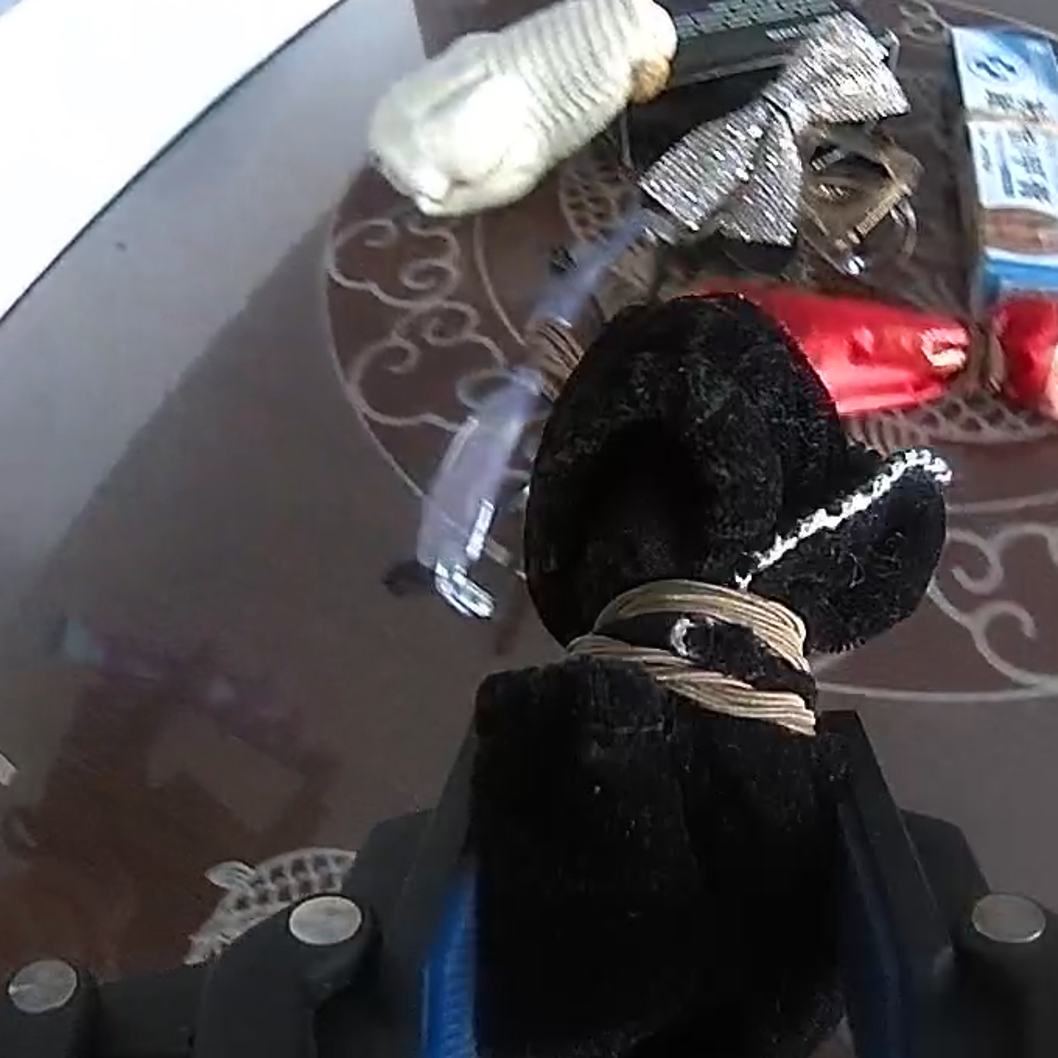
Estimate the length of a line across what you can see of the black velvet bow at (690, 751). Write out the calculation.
Real size ≈ 4.0 cm
Endpoints: (476, 703), (841, 785)
Apparent size = sqrt((841 - 476)^2 + (785 - 703)^2) = 374 px
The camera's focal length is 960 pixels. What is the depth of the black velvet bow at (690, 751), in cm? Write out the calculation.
Distance = focal length * real size / apparent size = 960 * 4.0 / 374 = 10.3 cm
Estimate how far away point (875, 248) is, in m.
0.276
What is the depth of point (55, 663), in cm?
21.3
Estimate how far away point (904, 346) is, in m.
0.229
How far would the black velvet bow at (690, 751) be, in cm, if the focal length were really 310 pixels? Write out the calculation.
Distance = focal length * real size / apparent size = 310 * 4.0 / 374 = 3.3 cm
